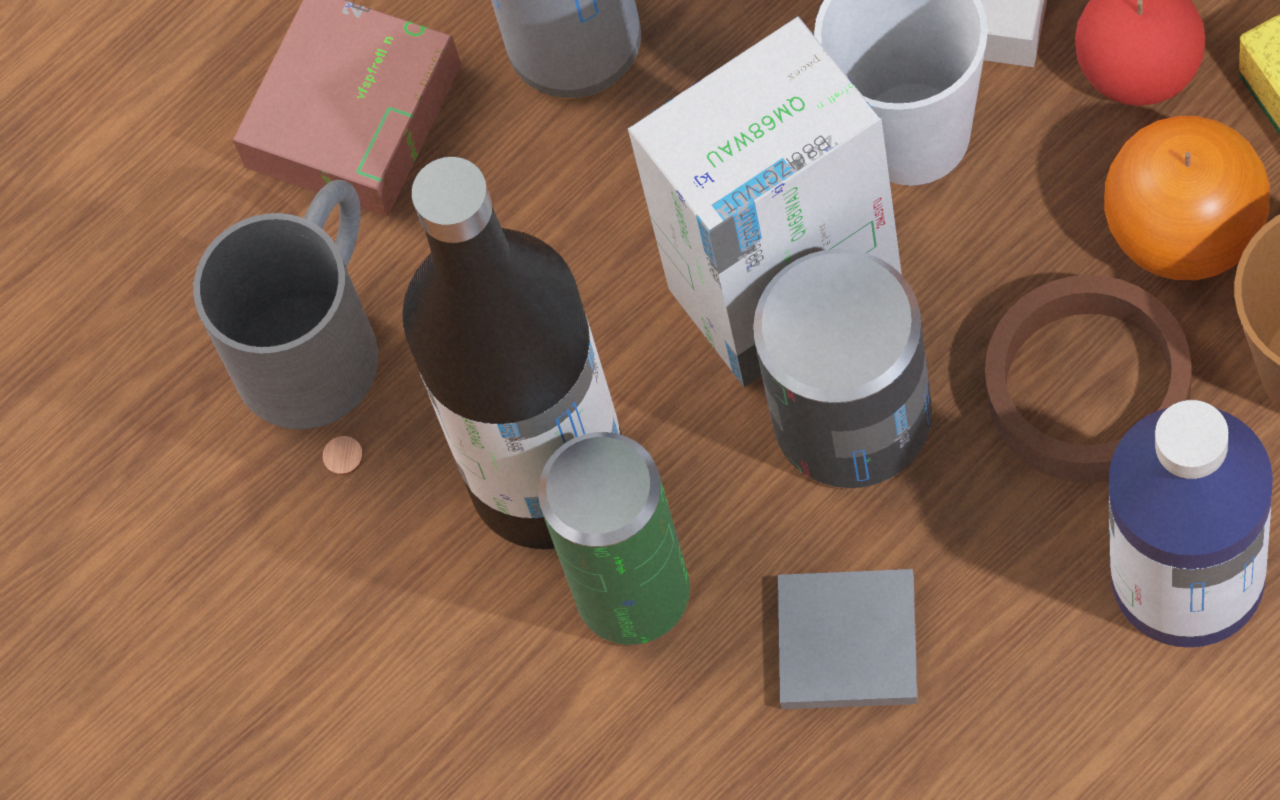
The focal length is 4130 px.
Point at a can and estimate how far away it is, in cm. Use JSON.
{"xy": [615, 537], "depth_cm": 176.5}
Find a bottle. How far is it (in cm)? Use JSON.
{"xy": [1189, 524], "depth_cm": 174.0}
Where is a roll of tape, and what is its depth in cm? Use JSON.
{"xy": [1050, 310], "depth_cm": 191.3}
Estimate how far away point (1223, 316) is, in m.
1.917
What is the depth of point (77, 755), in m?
1.895
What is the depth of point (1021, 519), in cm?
188.8
